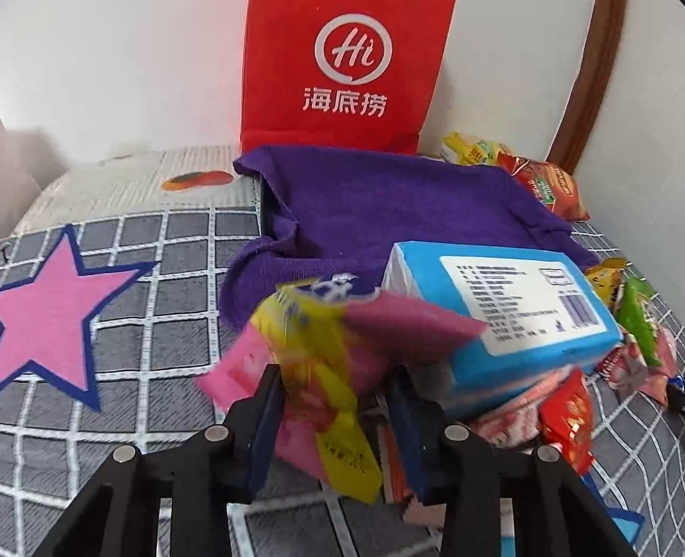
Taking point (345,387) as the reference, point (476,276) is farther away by 4.9 centimetres.
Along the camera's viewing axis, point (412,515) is 11.3 centimetres out.
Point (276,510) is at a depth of 10.9 centimetres.
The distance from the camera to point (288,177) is 31.4 centimetres.
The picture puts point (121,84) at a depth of 28.7 centimetres.
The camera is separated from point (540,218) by 32.8 centimetres.
